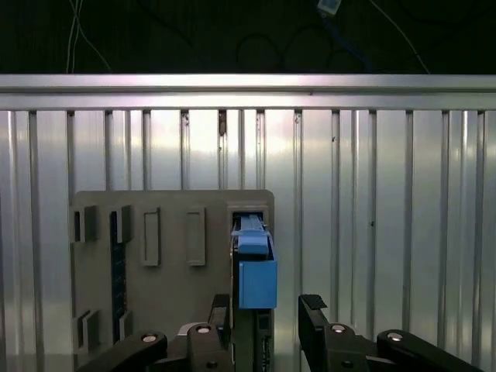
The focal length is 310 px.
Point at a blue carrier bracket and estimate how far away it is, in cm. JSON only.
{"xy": [256, 243], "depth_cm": 16.3}
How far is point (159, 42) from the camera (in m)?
1.145
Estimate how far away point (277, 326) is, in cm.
33.1
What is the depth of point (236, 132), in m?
0.326
